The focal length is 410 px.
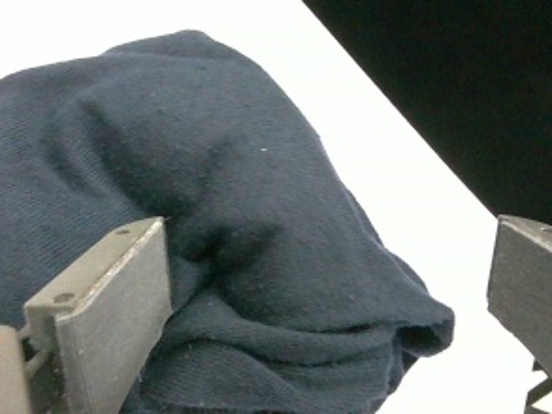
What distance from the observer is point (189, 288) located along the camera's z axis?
6.49 inches

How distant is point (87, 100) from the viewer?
175 mm

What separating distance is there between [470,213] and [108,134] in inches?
16.29

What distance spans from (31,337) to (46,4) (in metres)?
0.312

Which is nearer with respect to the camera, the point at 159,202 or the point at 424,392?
the point at 159,202

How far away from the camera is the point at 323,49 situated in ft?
1.604

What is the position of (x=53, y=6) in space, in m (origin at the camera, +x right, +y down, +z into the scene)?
(-0.159, -0.144, 0.302)

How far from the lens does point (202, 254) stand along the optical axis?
0.166 metres

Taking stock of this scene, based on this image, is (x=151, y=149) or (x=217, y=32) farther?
(x=217, y=32)

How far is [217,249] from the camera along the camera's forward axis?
0.160 meters

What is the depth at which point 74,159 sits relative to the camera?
168 mm

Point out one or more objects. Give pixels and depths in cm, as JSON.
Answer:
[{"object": "cloth", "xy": [181, 153], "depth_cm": 16.6}]

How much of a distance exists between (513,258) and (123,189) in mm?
144

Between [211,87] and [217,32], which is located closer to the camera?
[211,87]

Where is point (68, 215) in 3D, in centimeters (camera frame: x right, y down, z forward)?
(-7.6, 0.3, 15.4)

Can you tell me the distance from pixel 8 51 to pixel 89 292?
26.2cm

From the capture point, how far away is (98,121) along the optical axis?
0.171 meters

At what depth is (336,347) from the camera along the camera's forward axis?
14.0 cm
